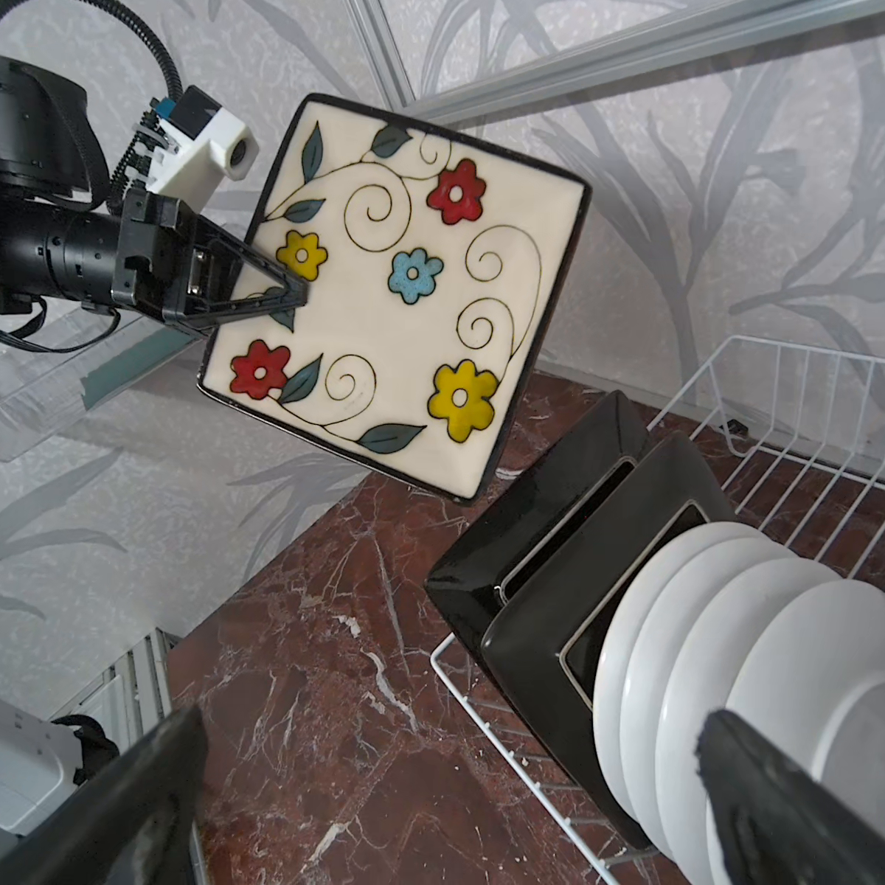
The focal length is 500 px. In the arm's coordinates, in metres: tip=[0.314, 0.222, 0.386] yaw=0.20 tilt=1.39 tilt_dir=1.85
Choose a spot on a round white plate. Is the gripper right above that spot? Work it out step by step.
Round white plate: pixel (692, 542)
Going straight down, the gripper lands: below the image
Gap right in the image ≈ 0.095 m
Gap up in the image ≈ 0.172 m
Image right, in the arm's axes = (cos(yaw), sin(yaw)) = (cos(0.20), sin(0.20)) = (0.980, 0.199)
Image up, in the arm's axes = (-sin(yaw), cos(yaw)) = (-0.199, 0.980)
Move = gap right × image right + gap up × image up = 0.095 × (0.980, 0.199) + 0.172 × (-0.199, 0.980) = (0.059, 0.187) m
Goal = tip + move = (0.314, 0.222) + (0.059, 0.187) = (0.373, 0.409) m
Distance to move = √(0.059² + 0.187²) = 0.196 m
Lined up (within 0.02 m)? 0.196 ≥ 0.02, so no
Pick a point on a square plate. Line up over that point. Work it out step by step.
Square plate: pixel (426, 226)
Going straight down, the gripper lands: below the image
Gap right in the image ≈ -0.008 m
Gap up in the image ≈ 0.304 m
Image right, in the arm's axes = (cos(yaw), sin(yaw)) = (cos(0.20), sin(0.20)) = (0.980, 0.199)
Image up, in the arm's axes = (-sin(yaw), cos(yaw)) = (-0.199, 0.980)
Move = gap right × image right + gap up × image up = -0.008 × (0.980, 0.199) + 0.304 × (-0.199, 0.980) = (-0.068, 0.296) m
Goal = tip + move = (0.314, 0.222) + (-0.068, 0.296) = (0.246, 0.518) m
Distance to move = √((-0.068)² + 0.296²) = 0.304 m
Already lined up (within 0.02 m)? 0.304 ≥ 0.02, so no
